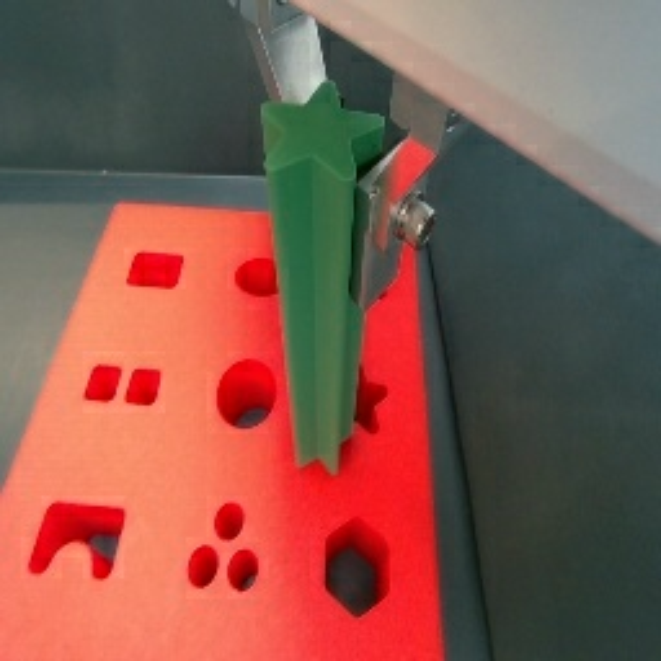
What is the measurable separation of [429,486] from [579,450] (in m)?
0.08

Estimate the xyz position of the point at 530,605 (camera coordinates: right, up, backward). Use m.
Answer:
(0.112, -0.112, -0.216)

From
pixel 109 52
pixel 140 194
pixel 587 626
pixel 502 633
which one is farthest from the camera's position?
pixel 140 194

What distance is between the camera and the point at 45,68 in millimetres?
352

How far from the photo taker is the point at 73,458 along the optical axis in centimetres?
22.0

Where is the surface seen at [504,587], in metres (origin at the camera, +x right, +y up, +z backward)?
(0.104, -0.110, -0.228)

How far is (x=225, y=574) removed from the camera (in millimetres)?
197

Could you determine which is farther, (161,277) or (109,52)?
(109,52)

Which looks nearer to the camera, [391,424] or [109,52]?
[391,424]

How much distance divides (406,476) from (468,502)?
7.0 centimetres

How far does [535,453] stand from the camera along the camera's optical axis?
23.7cm

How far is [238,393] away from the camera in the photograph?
0.874ft

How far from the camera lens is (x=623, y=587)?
0.620 feet

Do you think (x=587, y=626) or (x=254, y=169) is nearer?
(x=587, y=626)

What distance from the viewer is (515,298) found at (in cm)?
27.9

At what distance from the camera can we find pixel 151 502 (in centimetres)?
21.1

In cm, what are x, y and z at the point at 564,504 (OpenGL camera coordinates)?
(13.2, -7.2, -21.8)

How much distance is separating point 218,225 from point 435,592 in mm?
229

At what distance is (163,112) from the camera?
37.1 centimetres

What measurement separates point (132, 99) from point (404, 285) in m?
0.28

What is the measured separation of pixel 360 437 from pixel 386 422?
0.02 metres

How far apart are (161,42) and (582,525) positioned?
1.323ft

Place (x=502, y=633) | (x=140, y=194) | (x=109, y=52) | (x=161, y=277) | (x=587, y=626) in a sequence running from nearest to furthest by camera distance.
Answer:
(x=587, y=626), (x=502, y=633), (x=161, y=277), (x=109, y=52), (x=140, y=194)
